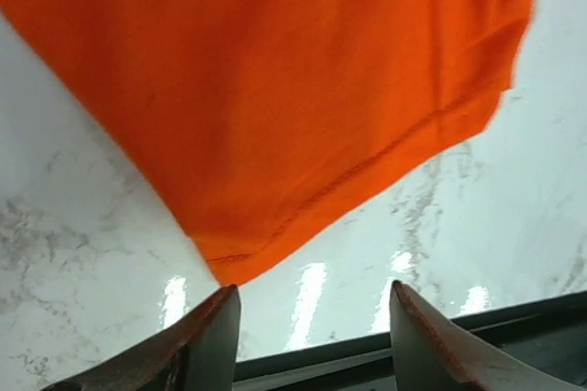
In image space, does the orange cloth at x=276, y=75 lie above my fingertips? yes
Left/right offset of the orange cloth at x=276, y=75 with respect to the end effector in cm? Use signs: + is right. -1.1
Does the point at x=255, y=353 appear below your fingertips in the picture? yes
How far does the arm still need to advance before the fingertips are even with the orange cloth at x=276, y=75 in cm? 5.6
